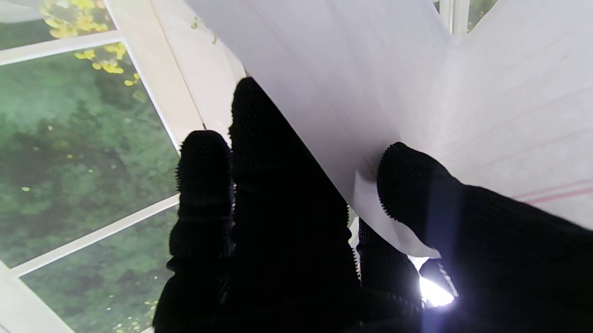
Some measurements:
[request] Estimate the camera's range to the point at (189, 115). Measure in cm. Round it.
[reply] 36 cm
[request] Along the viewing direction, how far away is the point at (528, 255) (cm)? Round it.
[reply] 5 cm
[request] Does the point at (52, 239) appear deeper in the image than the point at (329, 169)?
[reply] Yes
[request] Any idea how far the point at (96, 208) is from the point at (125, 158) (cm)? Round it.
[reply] 7 cm
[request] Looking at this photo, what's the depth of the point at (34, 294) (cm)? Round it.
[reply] 30 cm
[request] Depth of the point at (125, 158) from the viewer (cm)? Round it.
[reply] 32 cm
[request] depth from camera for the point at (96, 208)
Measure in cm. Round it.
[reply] 31 cm
